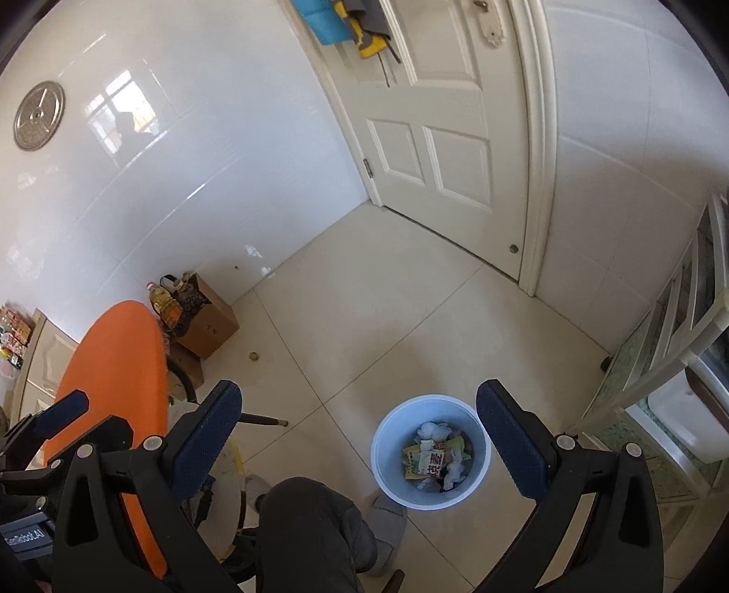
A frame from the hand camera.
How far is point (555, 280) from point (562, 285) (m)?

They're about 0.028 meters apart.

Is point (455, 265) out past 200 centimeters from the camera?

No.

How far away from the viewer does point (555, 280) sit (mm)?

Roughly 722 millimeters.

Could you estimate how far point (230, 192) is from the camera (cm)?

The camera is 102.9 centimeters from point (230, 192).

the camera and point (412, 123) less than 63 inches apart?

Yes.

